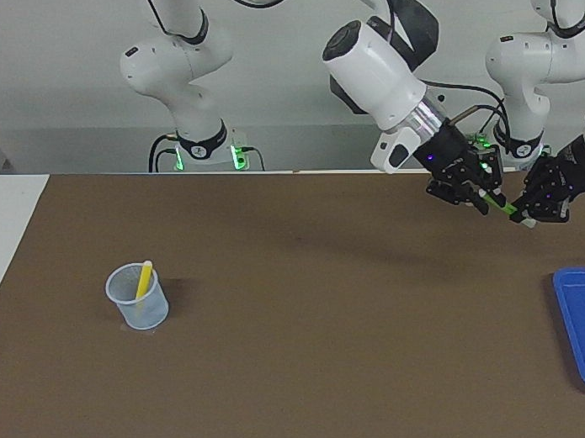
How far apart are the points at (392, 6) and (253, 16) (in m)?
0.99
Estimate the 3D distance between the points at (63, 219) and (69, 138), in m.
0.95
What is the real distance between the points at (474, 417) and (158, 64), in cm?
94.0
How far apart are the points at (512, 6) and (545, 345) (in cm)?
111.9
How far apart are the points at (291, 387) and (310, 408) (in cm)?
5.3
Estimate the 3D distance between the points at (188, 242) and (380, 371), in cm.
50.2
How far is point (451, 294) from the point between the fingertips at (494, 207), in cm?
25.8
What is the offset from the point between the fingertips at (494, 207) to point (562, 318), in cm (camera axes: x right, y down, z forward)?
17.1, 19.5, 15.8
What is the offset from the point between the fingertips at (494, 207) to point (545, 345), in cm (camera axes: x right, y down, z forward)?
13.1, 24.5, 14.2
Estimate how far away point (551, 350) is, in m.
0.97
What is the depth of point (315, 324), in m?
1.00
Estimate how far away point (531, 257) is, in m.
1.10
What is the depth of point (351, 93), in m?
0.70
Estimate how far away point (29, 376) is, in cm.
92.6
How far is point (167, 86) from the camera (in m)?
1.12
